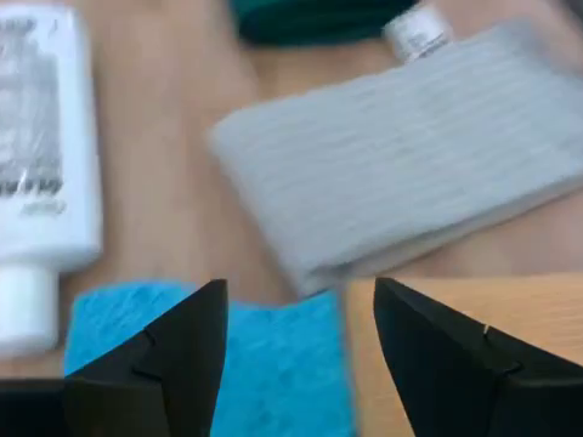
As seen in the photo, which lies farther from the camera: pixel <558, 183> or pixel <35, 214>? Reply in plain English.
Pixel <558, 183> is more distant.
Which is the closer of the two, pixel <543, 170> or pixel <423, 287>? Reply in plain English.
Pixel <423, 287> is nearer the lens.
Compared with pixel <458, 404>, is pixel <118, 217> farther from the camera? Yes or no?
Yes
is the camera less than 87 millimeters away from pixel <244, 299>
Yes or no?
No
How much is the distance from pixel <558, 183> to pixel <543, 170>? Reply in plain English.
About 11 millimeters apart.
